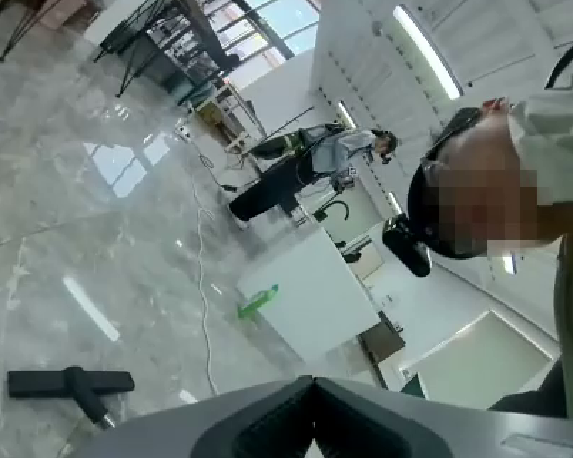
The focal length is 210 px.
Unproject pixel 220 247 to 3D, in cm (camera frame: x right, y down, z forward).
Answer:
(-40.3, 10.5, 129.6)

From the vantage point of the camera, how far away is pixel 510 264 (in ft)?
6.235

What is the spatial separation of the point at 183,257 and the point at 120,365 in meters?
0.560

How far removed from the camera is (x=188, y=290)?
0.807 m

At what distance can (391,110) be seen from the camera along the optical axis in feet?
11.704

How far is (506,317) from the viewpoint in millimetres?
2280

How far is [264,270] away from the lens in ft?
3.691

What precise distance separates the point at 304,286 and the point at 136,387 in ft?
2.915

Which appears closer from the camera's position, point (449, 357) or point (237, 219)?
point (237, 219)

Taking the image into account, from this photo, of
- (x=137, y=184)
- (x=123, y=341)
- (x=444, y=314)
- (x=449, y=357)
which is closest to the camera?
(x=123, y=341)

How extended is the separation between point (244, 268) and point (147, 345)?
91.1cm

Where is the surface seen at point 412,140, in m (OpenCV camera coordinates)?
(2.205, -1.689, 3.488)

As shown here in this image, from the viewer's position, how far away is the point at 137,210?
839mm

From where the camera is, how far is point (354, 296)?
3.698 feet

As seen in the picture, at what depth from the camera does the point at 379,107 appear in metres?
3.863

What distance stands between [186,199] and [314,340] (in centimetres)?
117.6

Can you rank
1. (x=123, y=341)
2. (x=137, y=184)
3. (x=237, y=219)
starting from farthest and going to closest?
1. (x=237, y=219)
2. (x=137, y=184)
3. (x=123, y=341)

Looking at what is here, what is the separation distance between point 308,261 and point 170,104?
2541 millimetres

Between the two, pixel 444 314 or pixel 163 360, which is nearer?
pixel 163 360

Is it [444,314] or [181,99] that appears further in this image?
[444,314]

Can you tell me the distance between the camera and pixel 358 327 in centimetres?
115.9

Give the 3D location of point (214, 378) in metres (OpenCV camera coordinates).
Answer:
(-0.257, 0.487, 0.598)

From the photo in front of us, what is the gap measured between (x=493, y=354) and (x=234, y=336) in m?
3.828
